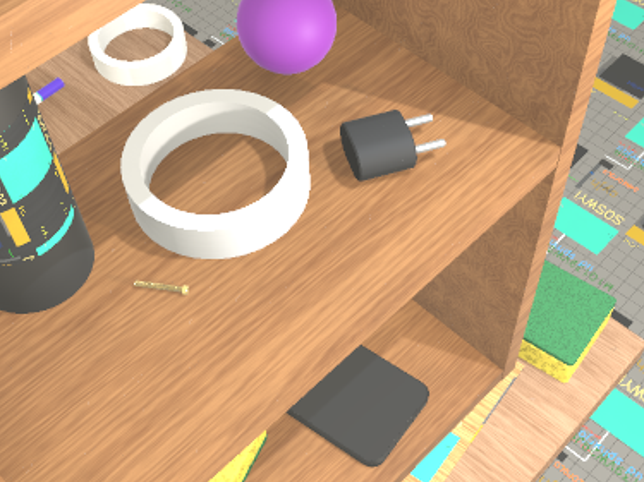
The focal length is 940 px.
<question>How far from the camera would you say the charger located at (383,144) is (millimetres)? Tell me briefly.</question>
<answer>The camera is 481 mm from the charger located at (383,144).</answer>
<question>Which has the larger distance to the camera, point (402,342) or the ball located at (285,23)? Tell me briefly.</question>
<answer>Point (402,342) is the farther one.</answer>
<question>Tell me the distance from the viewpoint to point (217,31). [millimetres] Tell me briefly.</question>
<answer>2259 mm.</answer>
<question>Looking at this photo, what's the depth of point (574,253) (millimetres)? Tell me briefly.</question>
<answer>Approximately 1843 mm.</answer>
